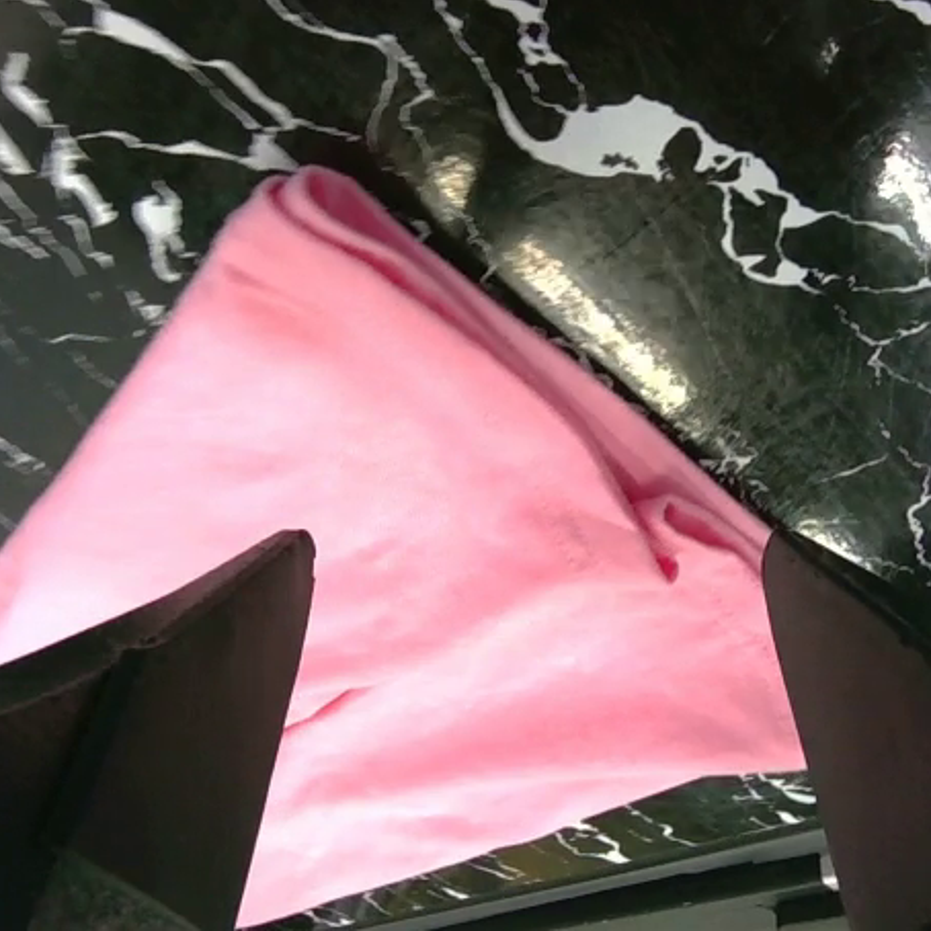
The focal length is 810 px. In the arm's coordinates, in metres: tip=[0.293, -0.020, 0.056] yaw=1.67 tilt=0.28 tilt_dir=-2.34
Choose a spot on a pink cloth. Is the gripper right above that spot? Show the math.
Pink cloth: pixel (540, 649)
Where the gripper would land: (575, 408)
Offset right in the picture: about -0.012 m
Offset up in the picture: about -0.096 m
Picture right, in the arm's axes = (cos(yaw), sin(yaw)) = (cos(1.67), sin(1.67)) = (-0.099, 0.995)
Picture up, in the arm's axes = (-sin(yaw), cos(yaw)) = (-0.995, -0.099)
Move = offset right * picture right + offset up * picture up = -0.012 * (-0.099, 0.995) + (-0.096) * (-0.995, -0.099) = (0.097, -0.002) m
New position = tip + move = (0.293, -0.020) + (0.097, -0.002) = (0.390, -0.022) m
Distance to move = sqrt(0.097^2 + (-0.002)^2) = 0.097 m
Lined up (within 0.02 m)? 0.097 >= 0.02, so no
